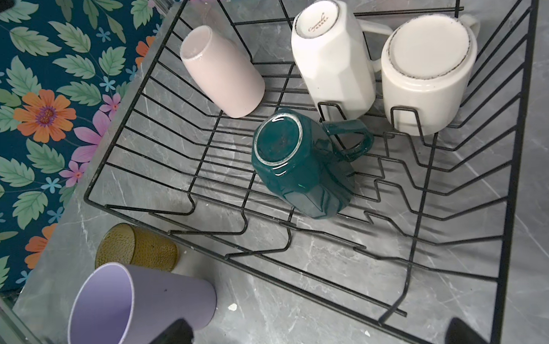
Between the surface at (95,61) and the surface at (450,196), the one that lies farther from the camera is the surface at (95,61).
Along the camera's viewing axis, the surface at (481,292) is 21.9 cm out.
The direct distance between the surface at (176,118) and the surface at (33,62) works out to 30.6 cm.
As for the surface at (8,329) and the surface at (30,236), the farther away is the surface at (30,236).
From the surface at (450,196) to the surface at (8,329) it is 77.7 cm.
The scene depth at the surface at (33,62) is 59.6 cm.
